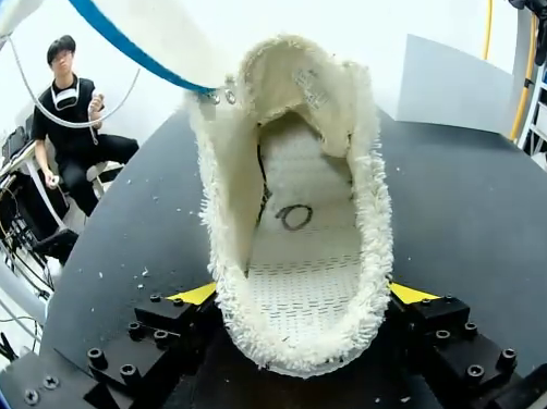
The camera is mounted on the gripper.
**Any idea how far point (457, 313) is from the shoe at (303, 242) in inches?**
3.5 inches

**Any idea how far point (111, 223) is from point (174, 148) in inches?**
5.2 inches

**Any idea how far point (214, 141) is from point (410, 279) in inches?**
5.1 inches

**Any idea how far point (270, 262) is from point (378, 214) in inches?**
2.5 inches

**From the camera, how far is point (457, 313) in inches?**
2.2 inches

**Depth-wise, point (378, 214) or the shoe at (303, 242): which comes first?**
Point (378, 214)

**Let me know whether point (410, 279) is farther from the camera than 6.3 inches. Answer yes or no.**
No

